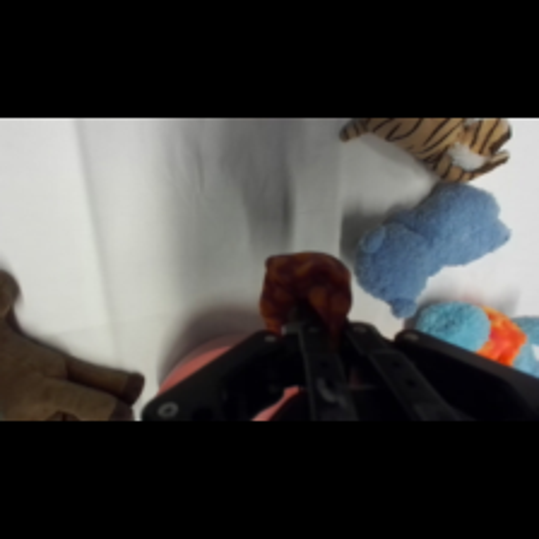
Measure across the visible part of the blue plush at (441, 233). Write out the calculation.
Physical size ~ 14.5 cm
Edge pixels: (368, 290), (492, 195)
Apparent size = sqrt((492 - 368)**2 + (290 - 195)**2) = 156 px
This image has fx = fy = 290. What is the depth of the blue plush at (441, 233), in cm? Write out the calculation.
Distance = focal length * physical size / apparent size = 290 * 14.5 / 156 = 27.0 cm
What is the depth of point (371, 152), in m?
0.28
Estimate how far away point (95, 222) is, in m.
0.27
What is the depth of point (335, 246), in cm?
30.6
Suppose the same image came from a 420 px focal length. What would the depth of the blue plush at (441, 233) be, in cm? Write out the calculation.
Distance = focal length * physical size / apparent size = 420 * 14.5 / 156 = 39.0 cm
